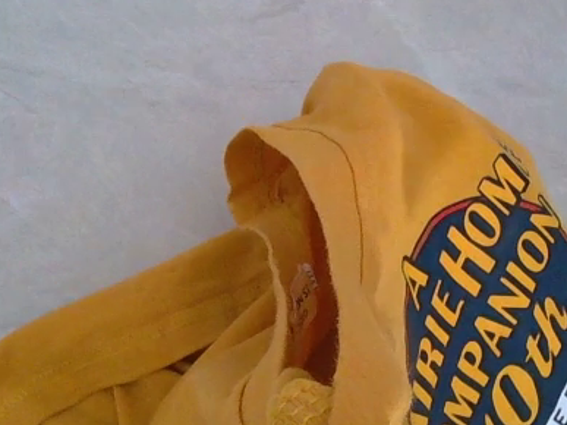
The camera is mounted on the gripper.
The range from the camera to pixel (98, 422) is 24 centimeters.
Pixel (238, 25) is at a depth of 39 centimeters.
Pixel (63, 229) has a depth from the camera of 30 centimeters.
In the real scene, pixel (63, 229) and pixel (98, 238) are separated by 2 centimeters, point to point.
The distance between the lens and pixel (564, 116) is 43 centimeters.
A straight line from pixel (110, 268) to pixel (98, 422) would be 9 centimeters long.
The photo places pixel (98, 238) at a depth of 31 centimeters.
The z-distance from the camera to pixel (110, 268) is 30 centimeters.
